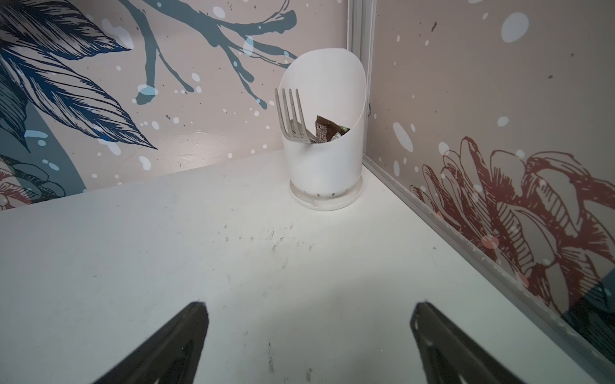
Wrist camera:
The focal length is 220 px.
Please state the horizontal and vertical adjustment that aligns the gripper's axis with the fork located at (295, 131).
2cm left, 3cm up
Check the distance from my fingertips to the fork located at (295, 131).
21cm
